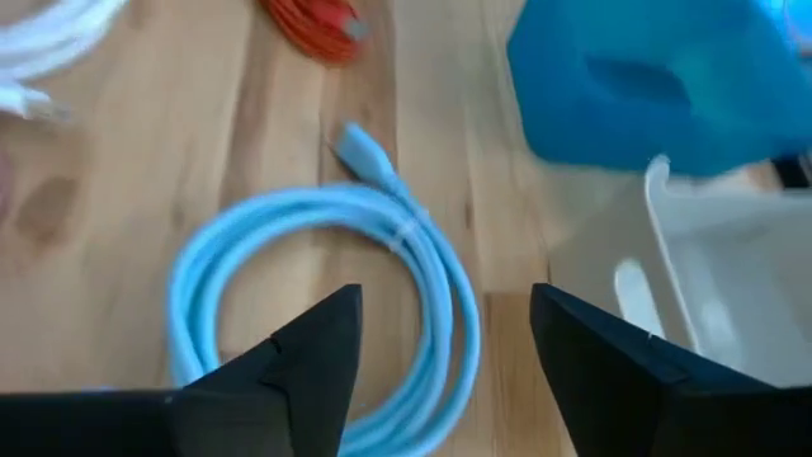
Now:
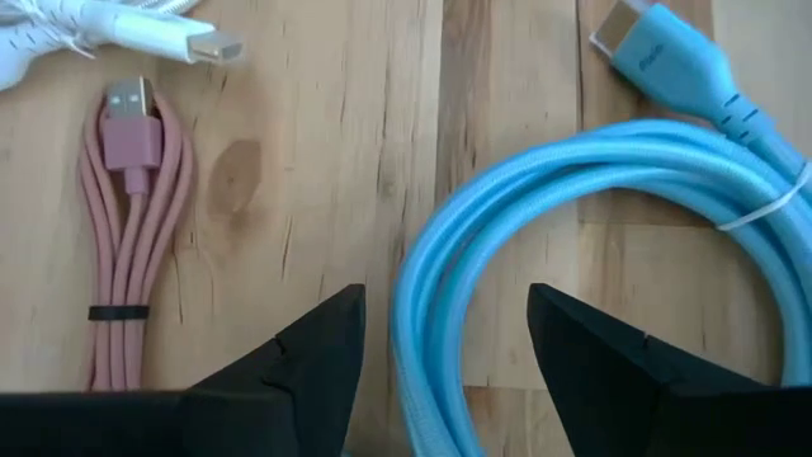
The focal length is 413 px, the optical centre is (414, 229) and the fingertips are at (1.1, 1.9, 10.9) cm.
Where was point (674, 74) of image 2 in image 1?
[362, 161]
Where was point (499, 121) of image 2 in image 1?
[266, 183]
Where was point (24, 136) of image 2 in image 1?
out of view
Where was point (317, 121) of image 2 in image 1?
[129, 171]
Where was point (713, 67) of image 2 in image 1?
[378, 158]
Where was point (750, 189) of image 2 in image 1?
[394, 221]
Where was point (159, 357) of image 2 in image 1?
out of view
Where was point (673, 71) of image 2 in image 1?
[361, 159]
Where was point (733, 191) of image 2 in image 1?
[388, 222]
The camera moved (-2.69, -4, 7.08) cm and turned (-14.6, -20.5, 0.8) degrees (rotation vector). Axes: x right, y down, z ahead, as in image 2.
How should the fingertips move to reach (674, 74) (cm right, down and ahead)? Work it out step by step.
In image 1: (362, 161)
Lens distortion: small
With the camera's turn undone = (362, 161) rotated by (14.6, 20.5, -0.8) degrees = (513, 42)
Disparity in x = 513 − 674 = -161 px
Pixels from centre = 513 − 414 = 99 px
Depth = (focal length × move right − pixels from centre × move ahead) / disparity = (413 × (-2.69) − 99 × 7.08) / (-161) = (-1110.97 − 700.92) / (-161) = -1811.89 / (-161) = 11.3 cm
Right of the camera = (x − centre x) × depth / focal length = (674 − 414) × 11.3 / 413 = 7.1 cm
Down from the camera = (y − centre y) × depth / focal length = (74 − 229) × 11.3 / 413 = -4.2 cm
Offset = (right, down, depth) − fingertips = (7.1, -4.2, 11.3) − (1.1, 1.9, 10.9) = (6.0, -6.1, 0.4) cm
If I closed now, would that point be between the fingertips? no
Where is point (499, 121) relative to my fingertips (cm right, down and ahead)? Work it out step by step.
In image 1: (266, 183)
Lens distortion: small
With the camera's turn undone = (266, 183) rotated by (14.6, 20.5, -0.8) degrees = (415, 77)
Disparity in x = 415 − 499 = -84 px
Pixels from centre = 415 − 414 = 1 px
Depth = (focal length × move right − pixels from centre × move ahead) / disparity = (413 × (-2.69) − 1 × 7.08) / (-84) = (-1110.97 − 7.08) / (-84) = -1118.05 / (-84) = 13.3 cm
Right of the camera = (x − centre x) × depth / focal length = (499 − 414) × 13.3 / 413 = 2.7 cm
Down from the camera = (y − centre y) × depth / focal length = (121 − 229) × 13.3 / 413 = -3.5 cm
Offset = (right, down, depth) − fingertips = (2.7, -3.5, 13.3) − (1.1, 1.9, 10.9) = (1.6, -5.4, 2.4) cm
If I closed now, would that point be between the fingertips? no
